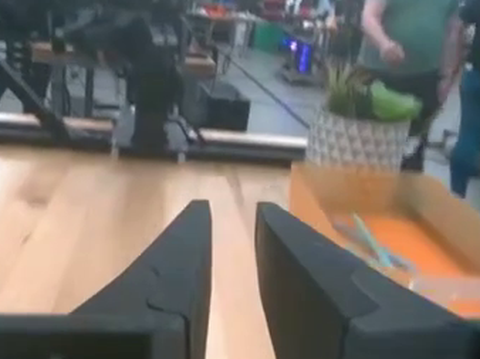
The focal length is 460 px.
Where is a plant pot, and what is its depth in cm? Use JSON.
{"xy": [364, 144], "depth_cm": 62.4}
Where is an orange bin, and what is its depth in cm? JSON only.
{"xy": [462, 250], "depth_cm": 52.4}
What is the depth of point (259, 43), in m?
4.16
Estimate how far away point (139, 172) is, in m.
0.71
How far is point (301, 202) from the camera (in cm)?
55.1
